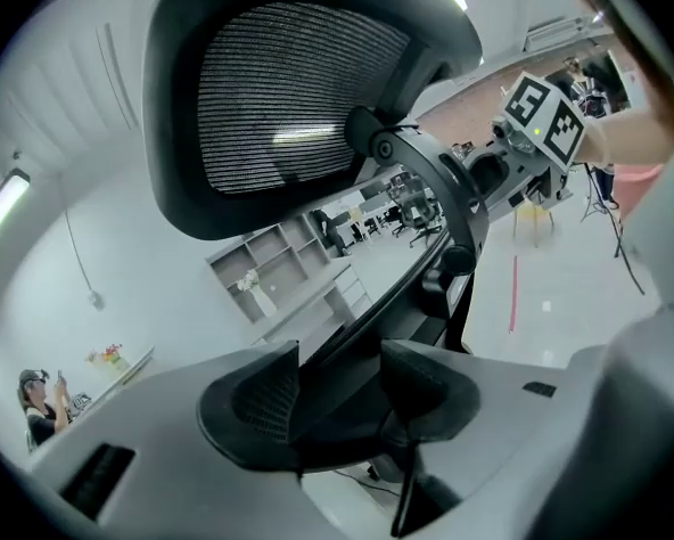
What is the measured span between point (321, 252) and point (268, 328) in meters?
0.888

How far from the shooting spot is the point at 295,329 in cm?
144.6

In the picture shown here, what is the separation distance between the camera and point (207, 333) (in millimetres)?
1137

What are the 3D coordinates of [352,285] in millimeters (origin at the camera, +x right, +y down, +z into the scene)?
(125, 126, 1395)

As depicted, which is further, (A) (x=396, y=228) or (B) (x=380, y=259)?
(A) (x=396, y=228)

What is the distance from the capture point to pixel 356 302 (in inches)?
55.81

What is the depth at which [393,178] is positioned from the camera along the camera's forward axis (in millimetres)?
2105

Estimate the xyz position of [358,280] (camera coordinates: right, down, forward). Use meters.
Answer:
(0.176, 0.091, 1.428)

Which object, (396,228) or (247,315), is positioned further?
(396,228)

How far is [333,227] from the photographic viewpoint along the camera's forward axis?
430.3 cm

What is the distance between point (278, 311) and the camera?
1.200m

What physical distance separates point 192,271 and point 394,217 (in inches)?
140.16

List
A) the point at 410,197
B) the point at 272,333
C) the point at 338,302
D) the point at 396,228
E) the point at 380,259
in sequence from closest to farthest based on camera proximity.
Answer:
the point at 272,333
the point at 338,302
the point at 410,197
the point at 380,259
the point at 396,228

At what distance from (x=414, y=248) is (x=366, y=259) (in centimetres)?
102.0

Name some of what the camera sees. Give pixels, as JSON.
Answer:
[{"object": "mesh headrest", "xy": [296, 95]}]

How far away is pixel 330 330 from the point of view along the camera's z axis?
5.038 feet

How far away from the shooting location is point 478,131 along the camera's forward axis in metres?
2.912

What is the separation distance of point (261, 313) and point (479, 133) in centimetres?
607.5
